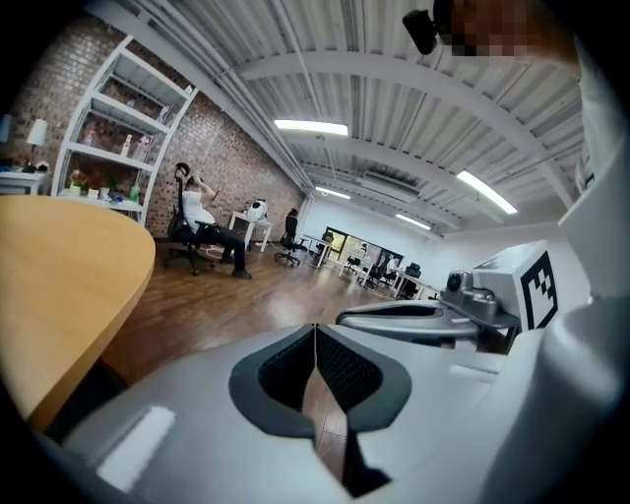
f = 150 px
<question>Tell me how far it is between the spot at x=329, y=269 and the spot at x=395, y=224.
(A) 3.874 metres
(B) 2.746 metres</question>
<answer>B</answer>
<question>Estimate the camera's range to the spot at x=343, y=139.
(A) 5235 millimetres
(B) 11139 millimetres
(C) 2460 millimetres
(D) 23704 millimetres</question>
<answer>C</answer>
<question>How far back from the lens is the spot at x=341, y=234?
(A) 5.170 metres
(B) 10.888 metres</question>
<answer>A</answer>
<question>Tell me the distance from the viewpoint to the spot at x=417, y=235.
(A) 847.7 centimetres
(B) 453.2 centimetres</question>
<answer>B</answer>
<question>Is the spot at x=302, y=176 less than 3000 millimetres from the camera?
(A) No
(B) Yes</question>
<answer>A</answer>
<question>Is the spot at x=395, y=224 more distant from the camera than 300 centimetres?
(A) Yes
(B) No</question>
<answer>A</answer>
